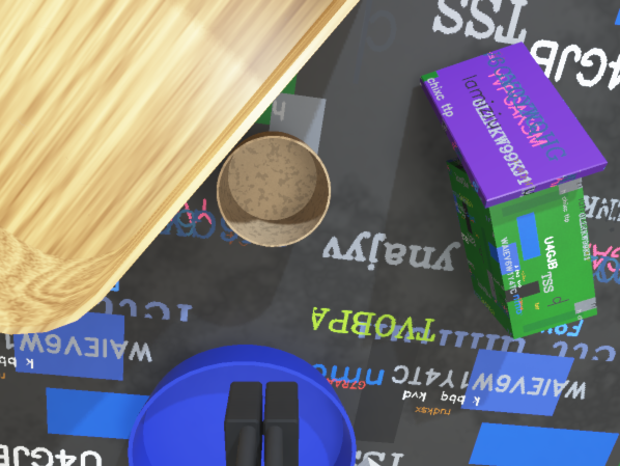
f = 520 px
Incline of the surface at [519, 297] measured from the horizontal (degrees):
0°
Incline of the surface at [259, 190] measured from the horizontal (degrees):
0°
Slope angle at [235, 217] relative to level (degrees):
85°
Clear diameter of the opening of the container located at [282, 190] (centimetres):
5 centimetres
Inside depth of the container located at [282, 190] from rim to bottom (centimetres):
3 centimetres
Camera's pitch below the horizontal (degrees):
70°
